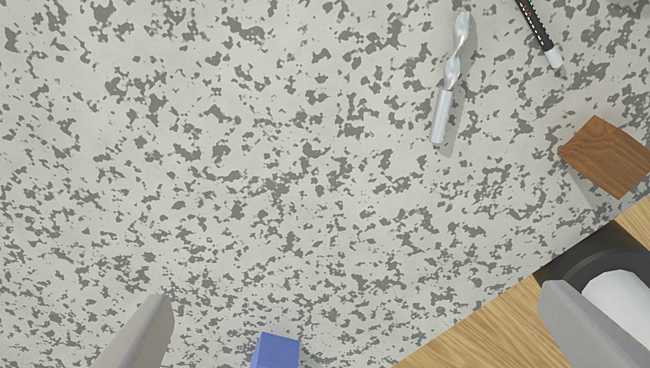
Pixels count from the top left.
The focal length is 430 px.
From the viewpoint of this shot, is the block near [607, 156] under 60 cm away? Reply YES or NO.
YES.
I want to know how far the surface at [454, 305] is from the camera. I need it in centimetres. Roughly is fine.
~39 cm.
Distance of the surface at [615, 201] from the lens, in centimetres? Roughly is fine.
~34 cm.
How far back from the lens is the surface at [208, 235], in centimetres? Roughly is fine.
~35 cm.
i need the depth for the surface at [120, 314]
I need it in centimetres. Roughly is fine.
~39 cm.
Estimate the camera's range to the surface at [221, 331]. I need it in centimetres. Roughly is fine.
~40 cm.
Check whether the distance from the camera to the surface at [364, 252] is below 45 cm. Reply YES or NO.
YES.
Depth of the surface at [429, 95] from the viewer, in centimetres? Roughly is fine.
~30 cm.
